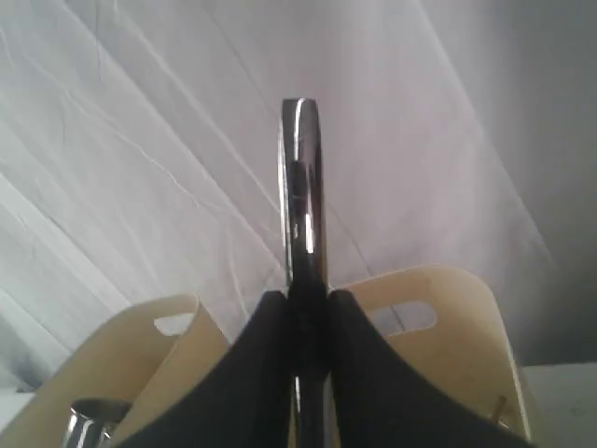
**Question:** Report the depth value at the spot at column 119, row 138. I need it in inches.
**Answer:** 20.5in.

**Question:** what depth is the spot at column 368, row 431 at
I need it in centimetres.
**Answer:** 6.5cm.

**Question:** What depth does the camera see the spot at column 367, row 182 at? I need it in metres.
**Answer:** 0.425m.

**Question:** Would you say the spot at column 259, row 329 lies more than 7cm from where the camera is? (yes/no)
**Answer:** Yes.

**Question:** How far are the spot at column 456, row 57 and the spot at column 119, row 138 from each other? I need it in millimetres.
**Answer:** 370mm.

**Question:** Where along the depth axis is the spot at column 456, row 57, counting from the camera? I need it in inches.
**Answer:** 12.7in.

